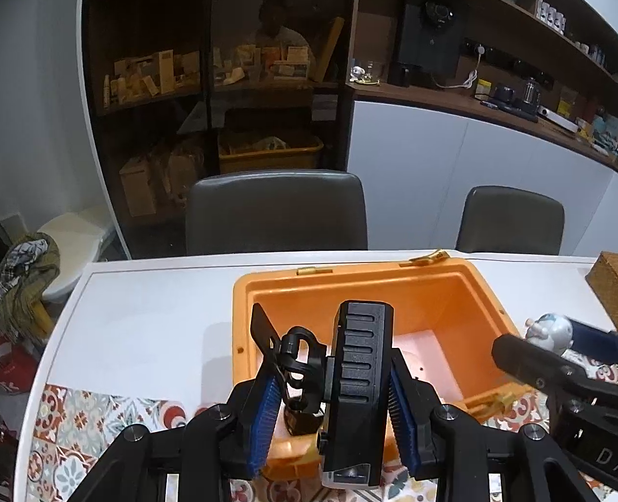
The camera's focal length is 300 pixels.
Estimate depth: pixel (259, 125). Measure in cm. roughly 117.5 cm
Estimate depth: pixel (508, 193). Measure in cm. roughly 58.0 cm
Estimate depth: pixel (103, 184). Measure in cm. roughly 87.0 cm
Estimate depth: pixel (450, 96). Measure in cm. roughly 96.6 cm
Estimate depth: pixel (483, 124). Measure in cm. roughly 82.0 cm
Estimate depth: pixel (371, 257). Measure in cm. roughly 57.0 cm
